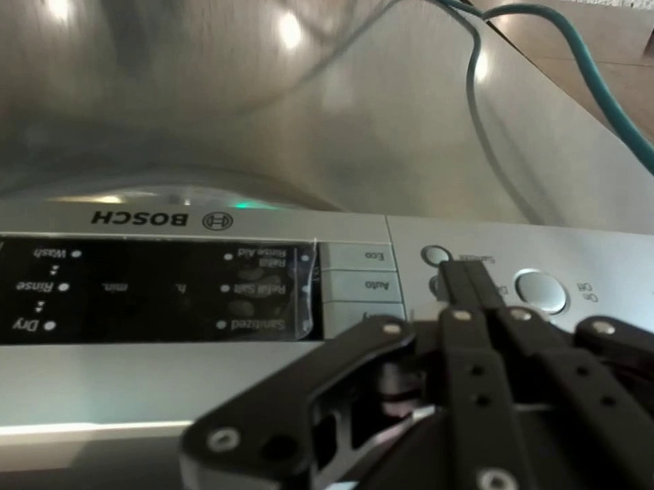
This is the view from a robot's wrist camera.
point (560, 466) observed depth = 78 mm
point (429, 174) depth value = 295 mm
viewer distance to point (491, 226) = 216 mm
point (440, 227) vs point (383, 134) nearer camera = Point (440, 227)
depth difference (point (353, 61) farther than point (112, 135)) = 141 mm
